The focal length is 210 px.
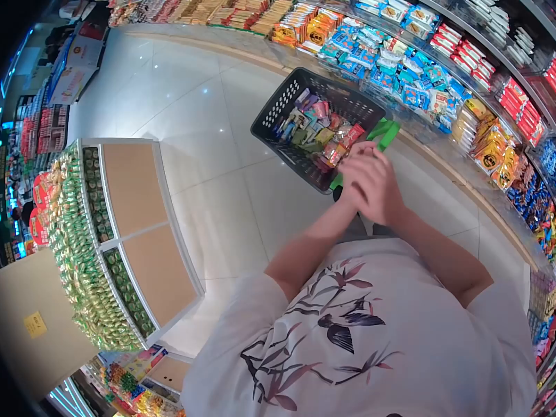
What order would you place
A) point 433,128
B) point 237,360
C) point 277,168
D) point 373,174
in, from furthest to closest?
1. point 277,168
2. point 433,128
3. point 373,174
4. point 237,360

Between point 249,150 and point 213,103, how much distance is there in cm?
53.5

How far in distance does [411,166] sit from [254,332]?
1.331m

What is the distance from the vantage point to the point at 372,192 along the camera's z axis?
32.5cm

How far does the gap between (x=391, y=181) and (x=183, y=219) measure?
171.9cm

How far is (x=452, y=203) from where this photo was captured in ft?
3.433

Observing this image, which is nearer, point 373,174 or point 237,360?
point 237,360

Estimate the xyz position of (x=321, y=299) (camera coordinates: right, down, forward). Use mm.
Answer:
(45, 98, 212)

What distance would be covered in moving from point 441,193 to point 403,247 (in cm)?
108.2

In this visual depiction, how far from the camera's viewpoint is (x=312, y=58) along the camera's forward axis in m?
0.759

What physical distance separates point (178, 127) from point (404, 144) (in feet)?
5.670

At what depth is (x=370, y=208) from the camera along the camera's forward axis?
337 mm

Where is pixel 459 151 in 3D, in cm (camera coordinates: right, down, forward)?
(77.9, -25.9, 65.4)

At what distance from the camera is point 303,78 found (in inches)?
34.49

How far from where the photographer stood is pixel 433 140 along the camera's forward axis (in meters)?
0.751

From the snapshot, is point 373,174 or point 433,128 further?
point 433,128

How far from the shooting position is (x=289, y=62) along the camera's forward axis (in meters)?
0.935

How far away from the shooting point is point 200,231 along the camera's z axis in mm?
1650

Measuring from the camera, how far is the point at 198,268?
5.742 feet

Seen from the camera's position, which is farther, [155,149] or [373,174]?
[155,149]

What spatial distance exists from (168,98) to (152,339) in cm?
205.6

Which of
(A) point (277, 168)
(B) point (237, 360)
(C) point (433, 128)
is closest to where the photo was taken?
(B) point (237, 360)

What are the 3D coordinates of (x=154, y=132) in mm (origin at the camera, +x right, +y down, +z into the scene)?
(-1193, -712, 1696)
